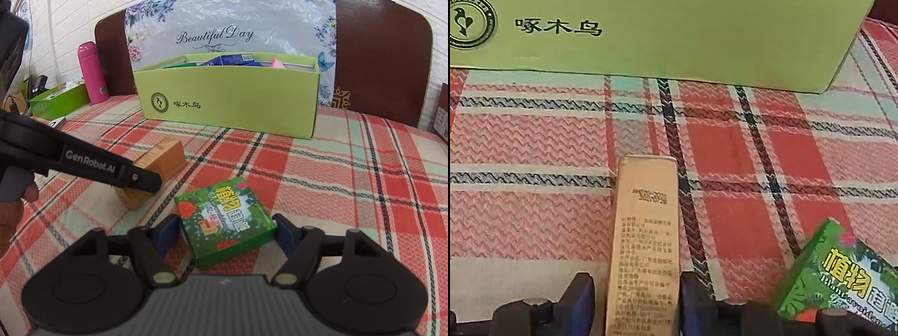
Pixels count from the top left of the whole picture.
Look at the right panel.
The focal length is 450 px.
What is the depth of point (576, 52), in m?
0.239
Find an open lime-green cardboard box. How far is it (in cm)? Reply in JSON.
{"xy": [619, 19], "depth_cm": 22.5}
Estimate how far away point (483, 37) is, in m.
0.223
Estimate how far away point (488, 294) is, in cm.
16.2
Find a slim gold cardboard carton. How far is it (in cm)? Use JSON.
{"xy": [643, 267], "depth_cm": 14.2}
